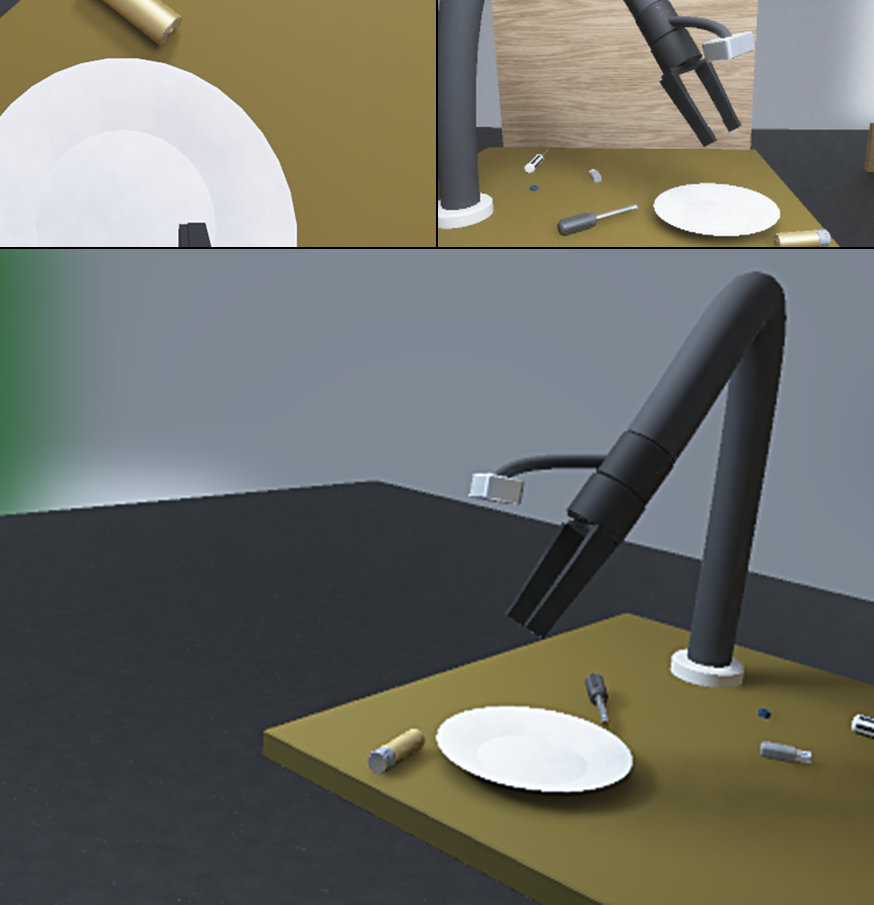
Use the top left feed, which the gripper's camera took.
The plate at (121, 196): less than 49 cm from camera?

Yes

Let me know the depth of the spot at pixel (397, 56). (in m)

It's about 0.244 m away.

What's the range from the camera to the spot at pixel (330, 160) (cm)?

Close to 24.3 cm.

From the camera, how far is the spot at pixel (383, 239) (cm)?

Roughly 24.1 cm.

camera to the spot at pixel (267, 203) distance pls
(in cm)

Its depth is about 22.7 cm.

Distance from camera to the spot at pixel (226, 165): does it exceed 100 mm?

Yes

